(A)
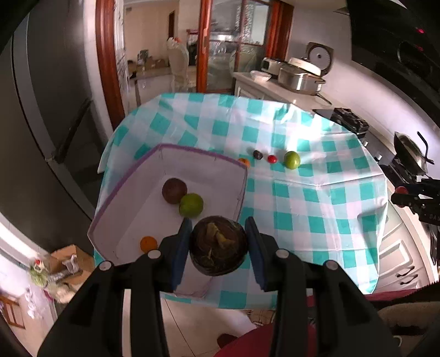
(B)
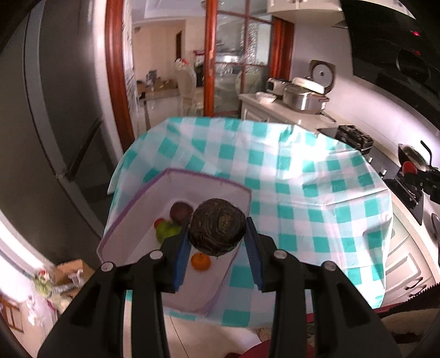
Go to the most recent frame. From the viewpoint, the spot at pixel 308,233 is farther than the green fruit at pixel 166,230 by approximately 65 mm.
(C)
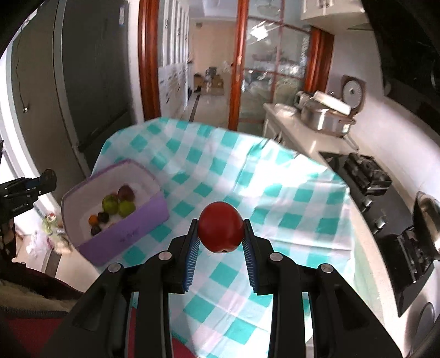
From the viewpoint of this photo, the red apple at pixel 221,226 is 108 mm away.
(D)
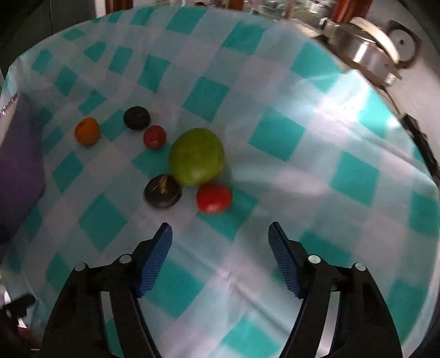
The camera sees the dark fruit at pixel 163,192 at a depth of 169 mm.
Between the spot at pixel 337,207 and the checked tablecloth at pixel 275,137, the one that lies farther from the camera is the checked tablecloth at pixel 275,137.
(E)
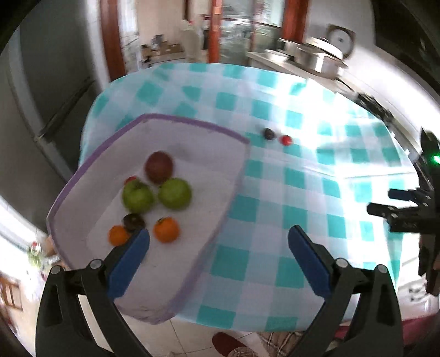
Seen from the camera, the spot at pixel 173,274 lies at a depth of 240 mm.
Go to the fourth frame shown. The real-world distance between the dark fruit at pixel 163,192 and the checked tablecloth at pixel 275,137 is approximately 141 mm.
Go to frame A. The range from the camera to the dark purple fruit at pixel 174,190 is 400 mm.
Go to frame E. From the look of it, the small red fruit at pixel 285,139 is 442 mm from the camera.
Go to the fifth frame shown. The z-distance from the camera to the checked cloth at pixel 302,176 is 387 mm.
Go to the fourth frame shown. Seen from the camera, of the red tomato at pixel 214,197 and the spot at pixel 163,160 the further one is the spot at pixel 163,160.
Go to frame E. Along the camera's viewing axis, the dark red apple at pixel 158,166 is 309 mm out.
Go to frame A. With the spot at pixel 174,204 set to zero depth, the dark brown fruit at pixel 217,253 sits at -337 mm.
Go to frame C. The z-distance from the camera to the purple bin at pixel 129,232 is 389 mm.
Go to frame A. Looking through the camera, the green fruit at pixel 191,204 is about 379 mm away.
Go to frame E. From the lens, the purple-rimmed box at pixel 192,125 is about 316 mm away.
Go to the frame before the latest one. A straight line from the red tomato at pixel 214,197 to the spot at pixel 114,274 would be 120 mm long.
